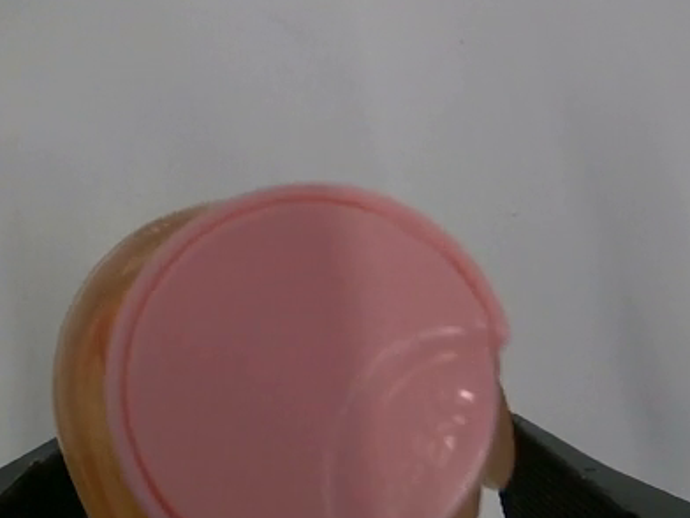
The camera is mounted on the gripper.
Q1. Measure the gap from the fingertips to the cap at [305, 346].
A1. 2.4 in

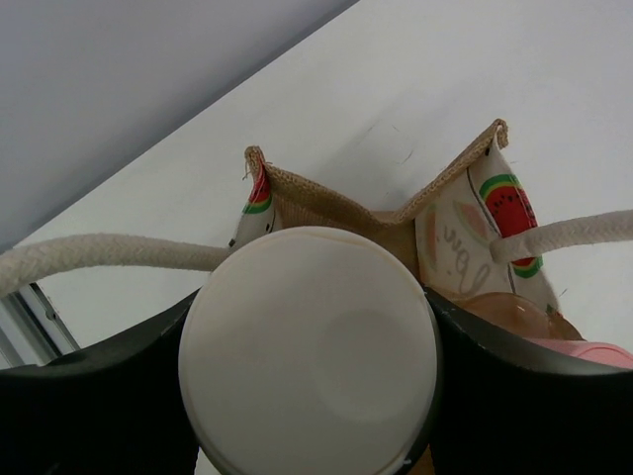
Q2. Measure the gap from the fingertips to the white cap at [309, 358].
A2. 2.4 in

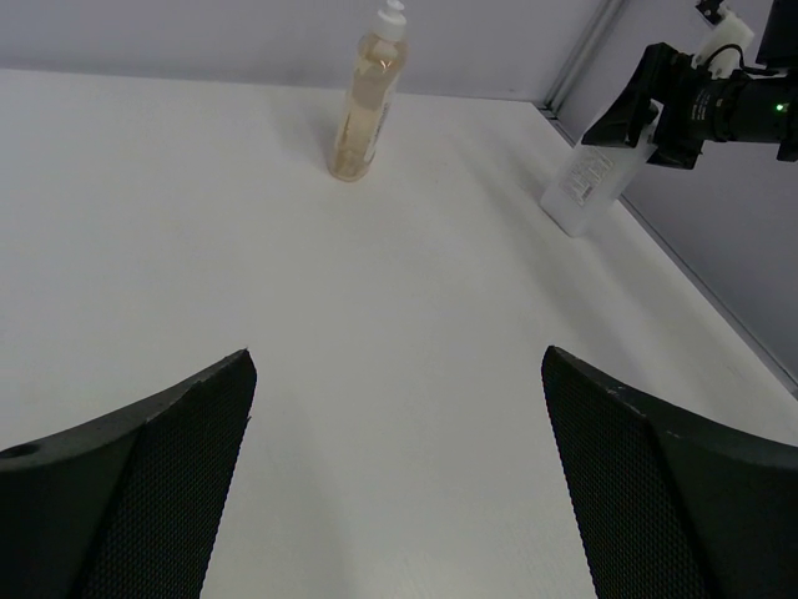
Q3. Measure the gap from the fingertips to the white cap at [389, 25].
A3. 17.3 in

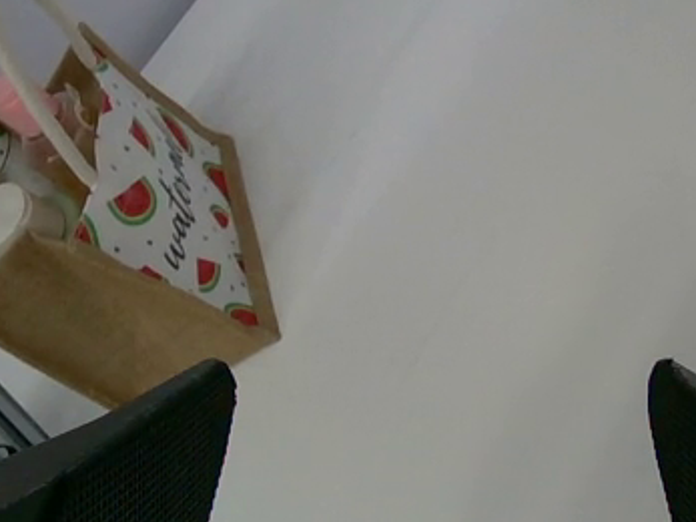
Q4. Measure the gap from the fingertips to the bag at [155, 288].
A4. 14.7 in

